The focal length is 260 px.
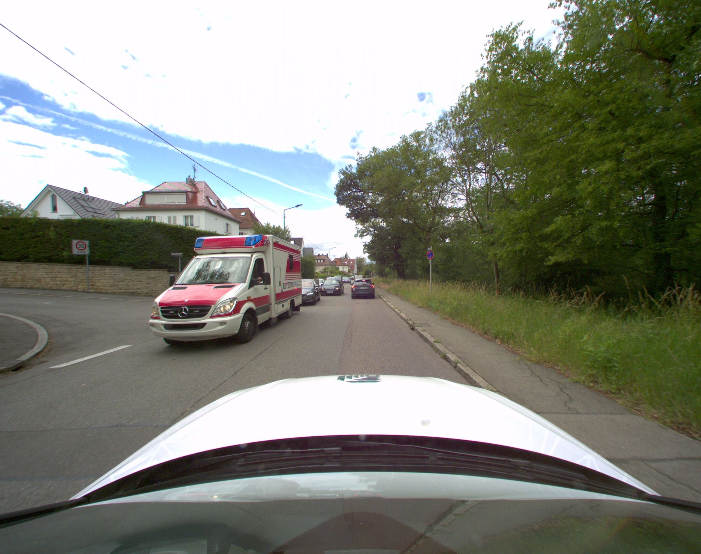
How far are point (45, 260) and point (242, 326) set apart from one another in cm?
1919

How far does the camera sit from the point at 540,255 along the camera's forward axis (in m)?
9.60

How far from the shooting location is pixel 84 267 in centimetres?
1604

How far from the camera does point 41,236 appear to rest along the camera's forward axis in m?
15.8

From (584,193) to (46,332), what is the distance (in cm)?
1461

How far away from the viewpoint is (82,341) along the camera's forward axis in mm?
6714

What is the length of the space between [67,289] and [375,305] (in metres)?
18.9

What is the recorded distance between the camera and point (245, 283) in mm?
6317

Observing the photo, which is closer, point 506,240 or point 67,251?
point 506,240

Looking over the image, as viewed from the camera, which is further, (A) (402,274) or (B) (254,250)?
(A) (402,274)

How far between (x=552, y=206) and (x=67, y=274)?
85.4 ft

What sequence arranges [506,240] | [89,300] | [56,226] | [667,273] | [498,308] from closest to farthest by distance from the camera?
1. [498,308]
2. [667,273]
3. [506,240]
4. [89,300]
5. [56,226]

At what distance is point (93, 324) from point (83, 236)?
1144 centimetres

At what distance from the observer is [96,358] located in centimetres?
537

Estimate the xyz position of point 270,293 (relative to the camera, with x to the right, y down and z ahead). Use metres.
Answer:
(-2.55, 0.53, 7.91)

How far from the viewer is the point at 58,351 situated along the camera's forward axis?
237 inches

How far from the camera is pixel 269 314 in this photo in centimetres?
773

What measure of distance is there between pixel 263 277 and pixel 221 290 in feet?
4.46

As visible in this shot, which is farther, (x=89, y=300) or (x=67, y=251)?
(x=67, y=251)

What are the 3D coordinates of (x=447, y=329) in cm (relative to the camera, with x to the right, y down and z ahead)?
(249, 144, 705)

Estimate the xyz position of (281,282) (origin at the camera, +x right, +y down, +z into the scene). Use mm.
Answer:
(-2420, 218, 8583)

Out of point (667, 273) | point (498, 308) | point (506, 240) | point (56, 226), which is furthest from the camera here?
point (56, 226)

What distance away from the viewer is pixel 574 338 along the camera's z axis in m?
4.14
